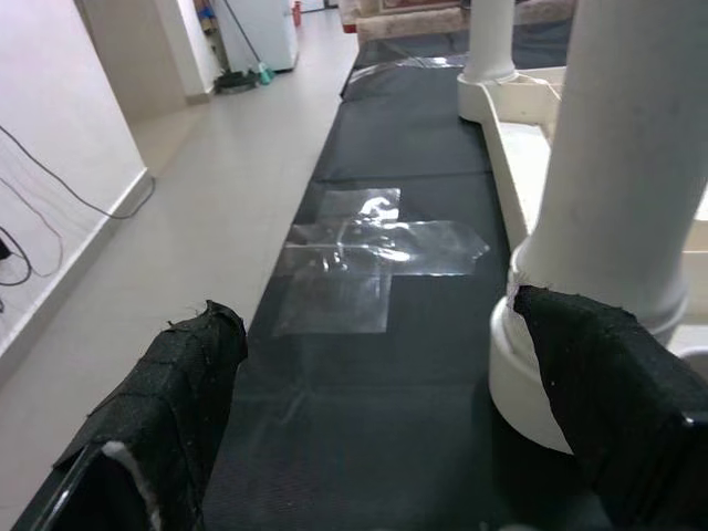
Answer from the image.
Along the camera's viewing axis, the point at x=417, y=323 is 0.25 m out.
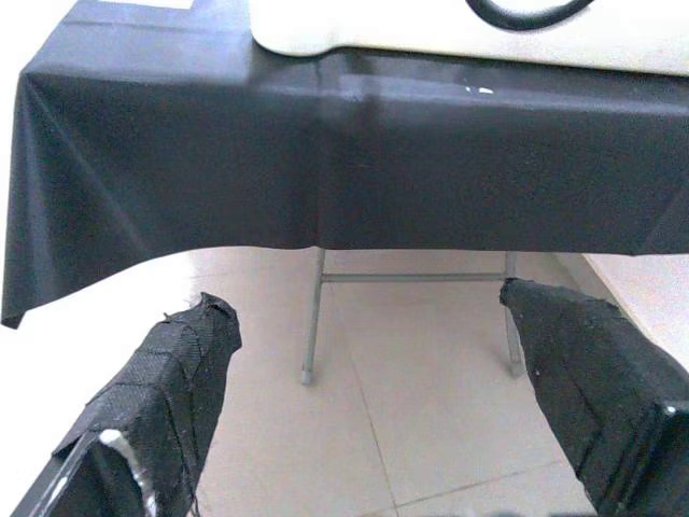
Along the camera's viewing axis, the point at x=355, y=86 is 0.24 m out.
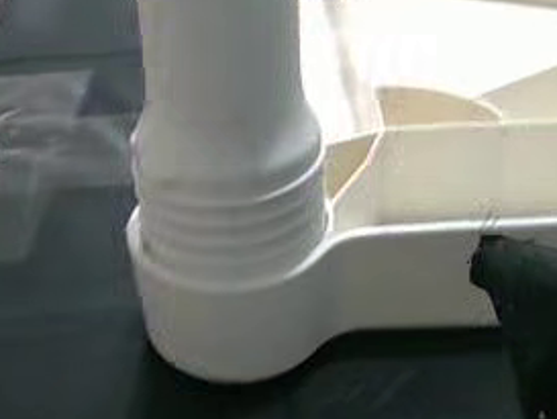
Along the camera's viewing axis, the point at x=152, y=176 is 0.18 m out.
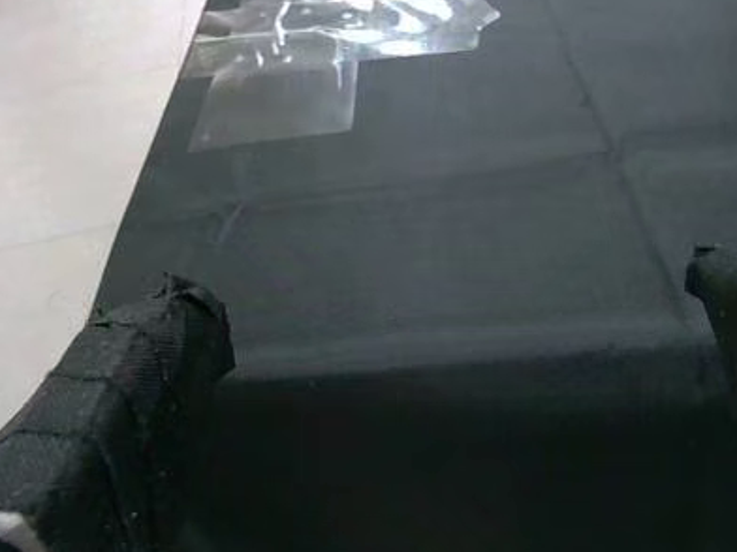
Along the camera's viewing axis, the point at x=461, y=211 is 0.20 m out.
